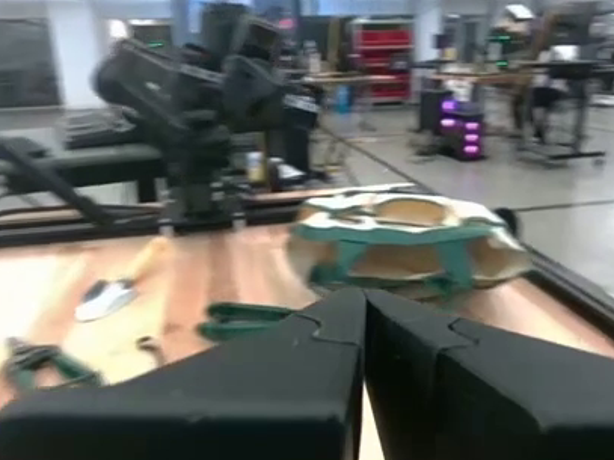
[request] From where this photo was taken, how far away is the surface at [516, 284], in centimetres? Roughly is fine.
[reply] Somewhere near 54 centimetres.
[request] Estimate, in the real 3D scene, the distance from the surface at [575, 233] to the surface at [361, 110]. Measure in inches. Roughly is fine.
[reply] Close to 108 inches.
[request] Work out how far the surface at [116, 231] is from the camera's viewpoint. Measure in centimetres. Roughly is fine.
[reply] 73 centimetres or so.
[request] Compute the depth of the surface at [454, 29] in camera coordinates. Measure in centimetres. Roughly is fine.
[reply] I'd say 495 centimetres.
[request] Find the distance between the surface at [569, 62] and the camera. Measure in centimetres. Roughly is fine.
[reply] 409 centimetres from the camera.
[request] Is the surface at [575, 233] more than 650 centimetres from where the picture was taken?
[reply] no
